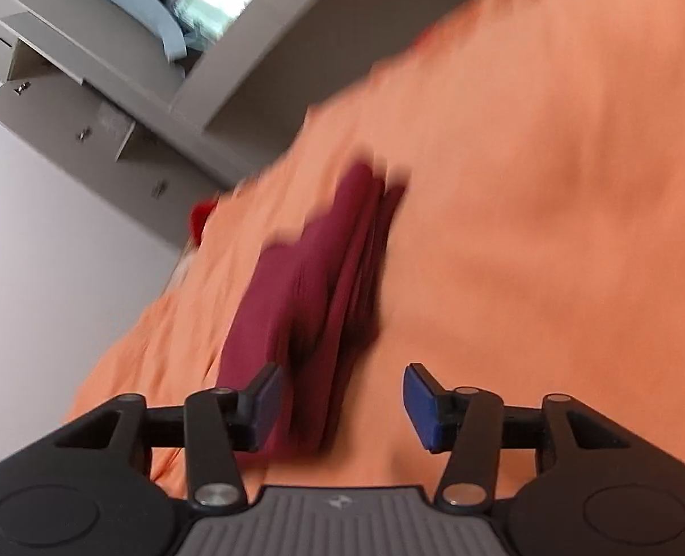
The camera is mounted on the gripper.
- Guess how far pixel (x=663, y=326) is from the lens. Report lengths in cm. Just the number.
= 13.7
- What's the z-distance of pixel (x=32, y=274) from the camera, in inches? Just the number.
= 61.6
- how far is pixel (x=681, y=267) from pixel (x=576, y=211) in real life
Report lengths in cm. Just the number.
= 6.4
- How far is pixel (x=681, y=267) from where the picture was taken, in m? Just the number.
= 0.139
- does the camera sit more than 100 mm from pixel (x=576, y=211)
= Yes.
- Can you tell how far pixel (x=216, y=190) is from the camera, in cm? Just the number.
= 249.3
